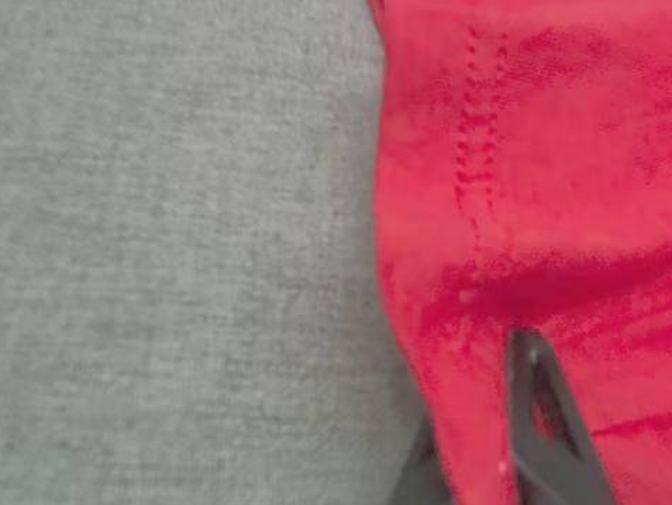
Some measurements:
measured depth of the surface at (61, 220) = 11.1 cm
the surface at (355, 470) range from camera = 8.9 cm
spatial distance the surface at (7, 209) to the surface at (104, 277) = 1.8 cm
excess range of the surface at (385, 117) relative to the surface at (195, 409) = 3.0 cm
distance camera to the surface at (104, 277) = 10.6 cm
